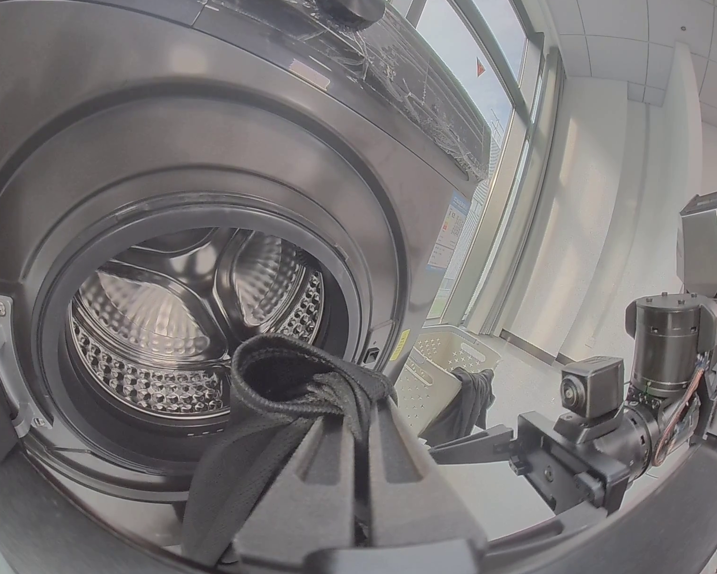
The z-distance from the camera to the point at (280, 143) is 6 inches.
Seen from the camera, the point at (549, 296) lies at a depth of 75 inches.
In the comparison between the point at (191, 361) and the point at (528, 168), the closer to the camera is the point at (191, 361).
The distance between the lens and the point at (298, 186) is 7 inches.
